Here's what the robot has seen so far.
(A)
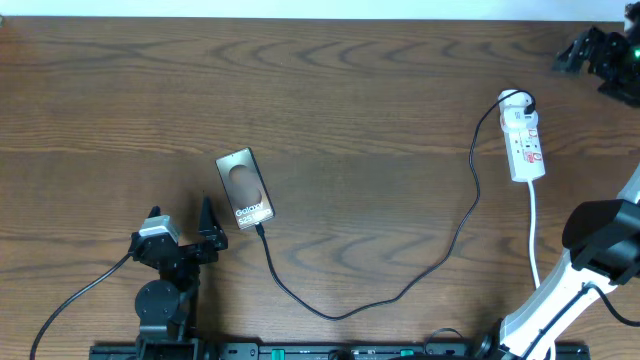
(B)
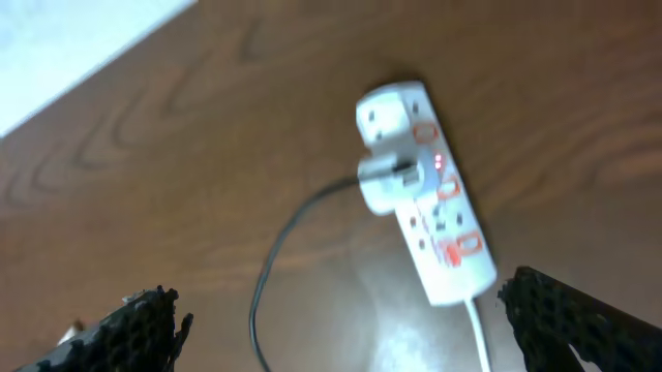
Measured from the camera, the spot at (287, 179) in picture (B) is 38.8 cm away.
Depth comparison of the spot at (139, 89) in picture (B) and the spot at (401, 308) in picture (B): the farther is the spot at (139, 89) in picture (B).
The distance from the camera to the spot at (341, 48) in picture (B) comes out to 35.4 cm.
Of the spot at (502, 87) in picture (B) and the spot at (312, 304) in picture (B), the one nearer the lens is the spot at (502, 87) in picture (B).
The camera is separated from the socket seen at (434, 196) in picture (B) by 30.6 cm.
